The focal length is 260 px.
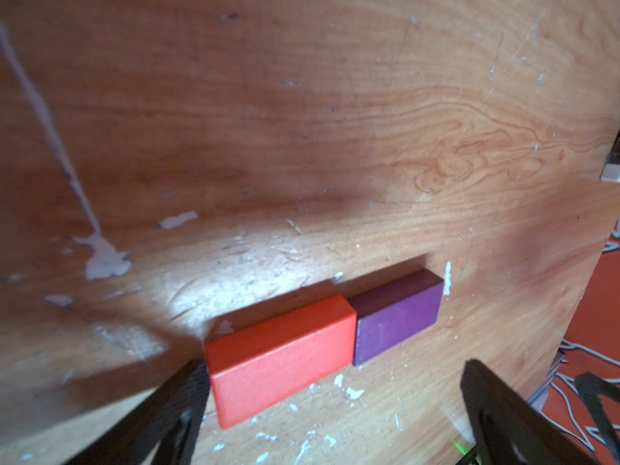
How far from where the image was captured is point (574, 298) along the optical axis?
0.352 meters

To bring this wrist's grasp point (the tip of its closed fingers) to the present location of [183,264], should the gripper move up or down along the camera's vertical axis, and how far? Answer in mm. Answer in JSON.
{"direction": "up", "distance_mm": 39}

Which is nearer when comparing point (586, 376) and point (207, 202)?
point (207, 202)

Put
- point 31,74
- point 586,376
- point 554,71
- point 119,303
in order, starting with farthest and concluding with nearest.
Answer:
point 586,376, point 554,71, point 119,303, point 31,74

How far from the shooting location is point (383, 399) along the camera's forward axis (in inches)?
7.09

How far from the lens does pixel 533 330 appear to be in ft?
1.000

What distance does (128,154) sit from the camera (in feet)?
0.234

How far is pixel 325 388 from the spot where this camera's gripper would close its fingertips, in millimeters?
59

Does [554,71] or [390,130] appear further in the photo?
[554,71]

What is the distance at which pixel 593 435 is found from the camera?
0.455 m

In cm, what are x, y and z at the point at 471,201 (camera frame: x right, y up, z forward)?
(9.8, 1.8, 14.9)

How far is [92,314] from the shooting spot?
0.081 metres

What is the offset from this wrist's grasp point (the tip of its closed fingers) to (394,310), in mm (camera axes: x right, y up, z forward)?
(33, 12, 29)

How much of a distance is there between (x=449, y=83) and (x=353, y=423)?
0.193m

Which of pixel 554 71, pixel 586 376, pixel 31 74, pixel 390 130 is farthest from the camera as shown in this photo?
pixel 586 376

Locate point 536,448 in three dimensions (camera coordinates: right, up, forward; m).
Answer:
(0.053, -0.047, 0.058)

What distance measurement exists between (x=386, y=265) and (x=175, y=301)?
0.094 meters

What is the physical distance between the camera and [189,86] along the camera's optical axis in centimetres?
7.1

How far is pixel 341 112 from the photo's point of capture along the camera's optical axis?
0.093 meters

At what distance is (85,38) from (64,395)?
0.092 m

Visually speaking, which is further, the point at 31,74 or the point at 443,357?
the point at 443,357

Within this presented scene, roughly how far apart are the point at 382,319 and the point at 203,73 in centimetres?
11.3

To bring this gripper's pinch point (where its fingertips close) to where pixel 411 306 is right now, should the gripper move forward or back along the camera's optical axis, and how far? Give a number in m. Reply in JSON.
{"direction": "forward", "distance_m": 0.035}

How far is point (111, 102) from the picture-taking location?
66mm

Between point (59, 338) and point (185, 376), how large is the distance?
35mm

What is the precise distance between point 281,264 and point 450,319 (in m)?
0.152

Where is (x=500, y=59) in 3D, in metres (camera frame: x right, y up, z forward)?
(0.095, 0.080, 0.119)
